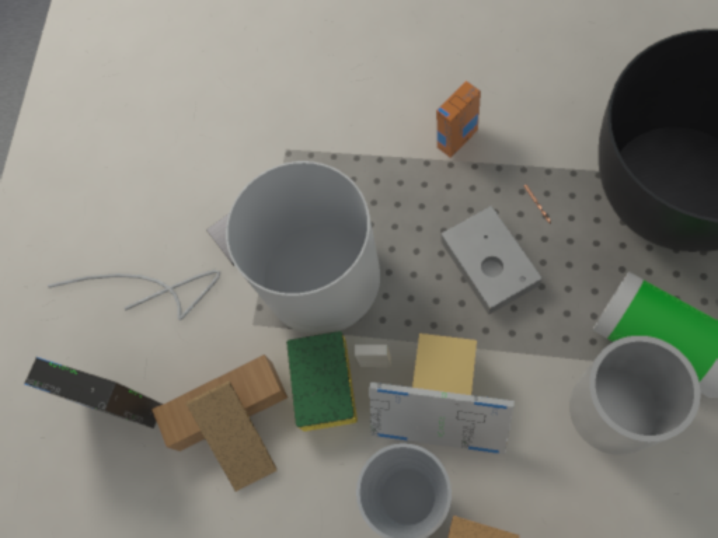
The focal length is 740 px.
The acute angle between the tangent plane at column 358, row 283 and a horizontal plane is 89°.
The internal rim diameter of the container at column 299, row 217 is 5.1 in.
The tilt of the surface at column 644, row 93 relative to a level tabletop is 78°.
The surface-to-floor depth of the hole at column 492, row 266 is 0.5 in.
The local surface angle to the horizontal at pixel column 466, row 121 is 90°.
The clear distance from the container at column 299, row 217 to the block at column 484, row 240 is 2.8 in.
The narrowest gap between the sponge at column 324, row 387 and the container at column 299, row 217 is 0.3 in.
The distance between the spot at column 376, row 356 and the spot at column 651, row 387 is 10.5 in.
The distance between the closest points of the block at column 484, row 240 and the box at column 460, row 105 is 3.2 in.
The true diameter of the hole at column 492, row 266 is 0.9 in.
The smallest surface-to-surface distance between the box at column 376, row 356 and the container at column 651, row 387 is 7.0 in.
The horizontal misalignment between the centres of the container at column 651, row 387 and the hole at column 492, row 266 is 7.1 in.
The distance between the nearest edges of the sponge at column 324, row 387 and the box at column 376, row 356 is 0.4 in.
